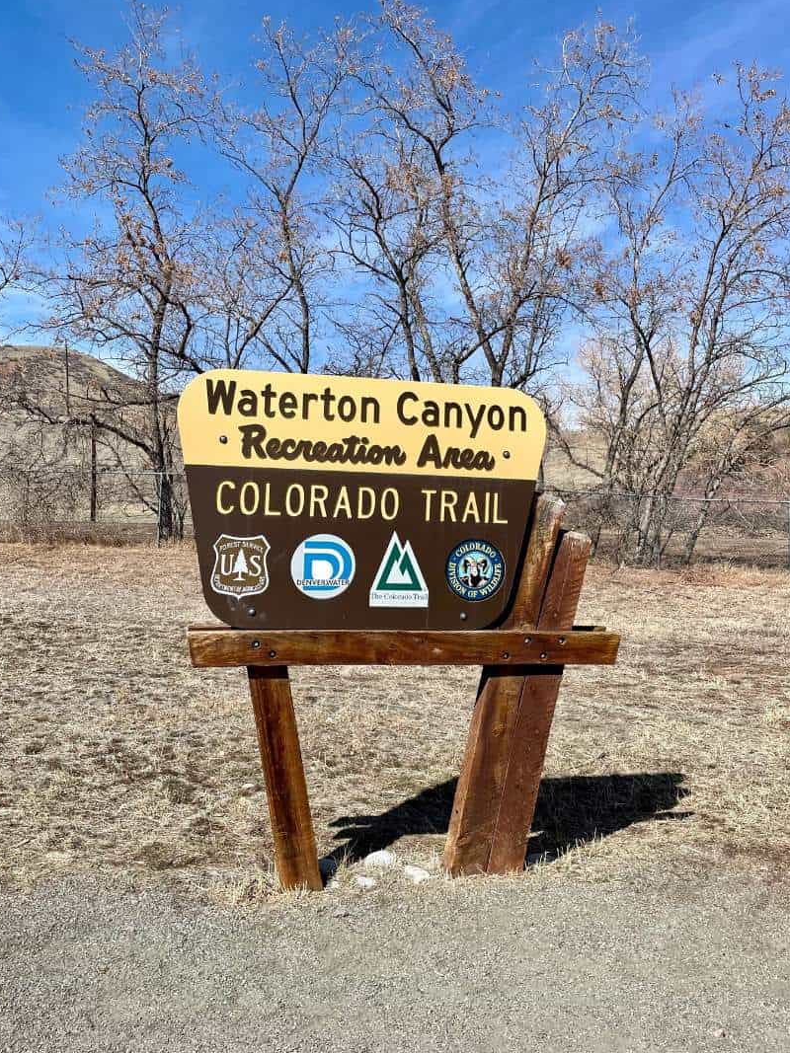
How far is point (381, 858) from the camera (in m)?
4.35
